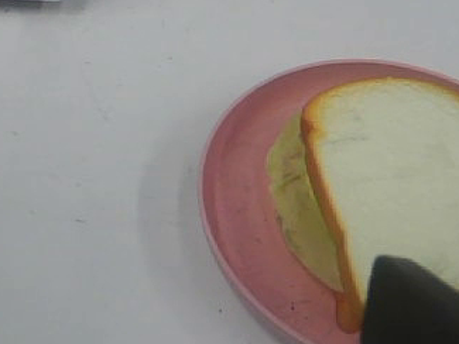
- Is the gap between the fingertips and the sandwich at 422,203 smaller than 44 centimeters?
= yes
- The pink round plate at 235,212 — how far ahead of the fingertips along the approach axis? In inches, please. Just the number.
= 10.4
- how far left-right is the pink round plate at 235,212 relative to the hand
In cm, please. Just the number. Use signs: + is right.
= 4.9
